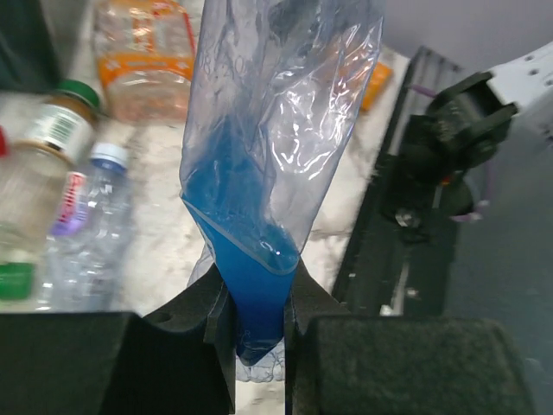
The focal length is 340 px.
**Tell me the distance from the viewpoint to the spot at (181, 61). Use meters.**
approximately 0.358 meters

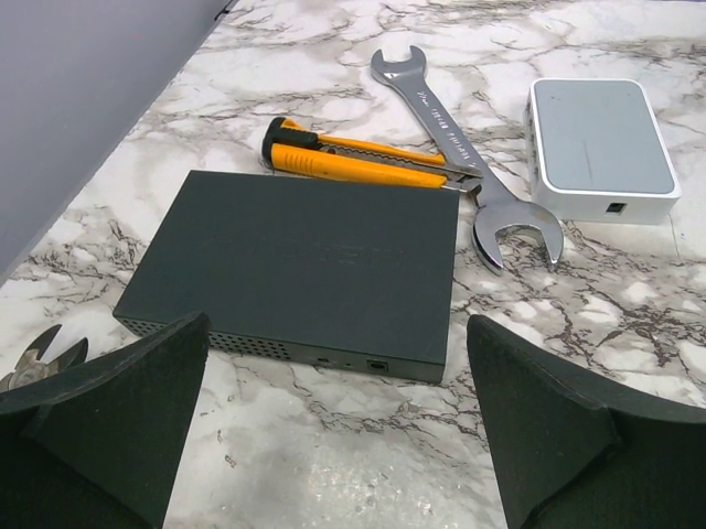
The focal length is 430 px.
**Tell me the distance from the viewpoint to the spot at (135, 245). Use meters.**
approximately 0.263 meters

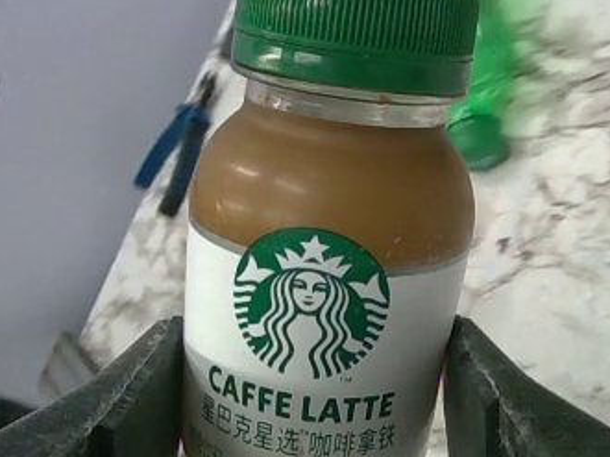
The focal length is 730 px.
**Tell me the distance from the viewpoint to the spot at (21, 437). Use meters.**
approximately 0.090 meters

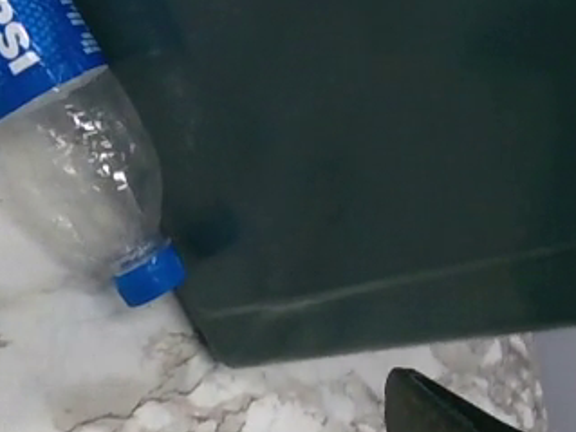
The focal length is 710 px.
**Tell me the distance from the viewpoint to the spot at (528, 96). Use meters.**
approximately 0.222 meters

